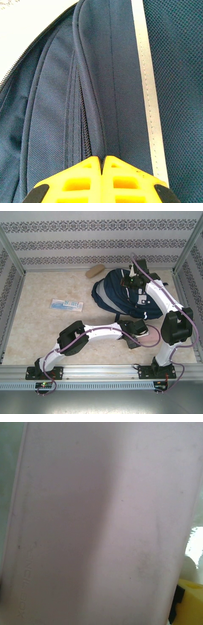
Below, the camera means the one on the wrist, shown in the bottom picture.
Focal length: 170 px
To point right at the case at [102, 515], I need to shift 0.010 metres right and 0.044 metres up.
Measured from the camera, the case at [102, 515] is 0.073 metres away.
